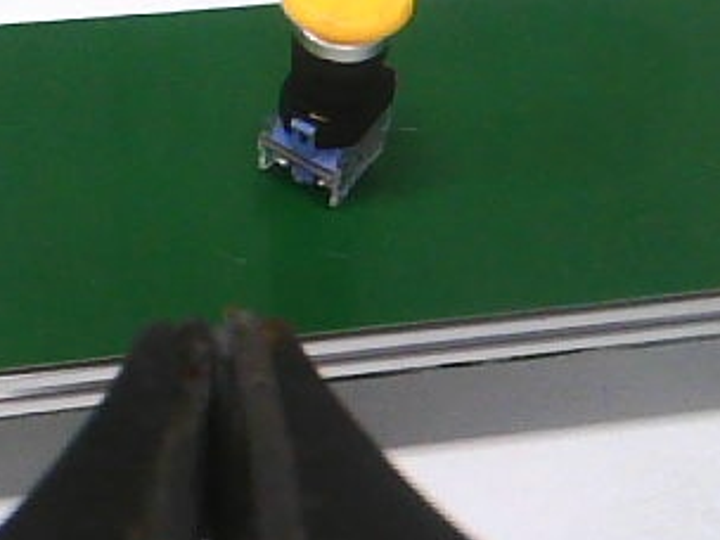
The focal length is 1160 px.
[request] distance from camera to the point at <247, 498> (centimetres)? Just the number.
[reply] 9.3
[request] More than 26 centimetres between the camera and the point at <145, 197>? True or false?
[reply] true
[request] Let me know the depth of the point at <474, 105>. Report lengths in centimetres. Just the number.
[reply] 40.7
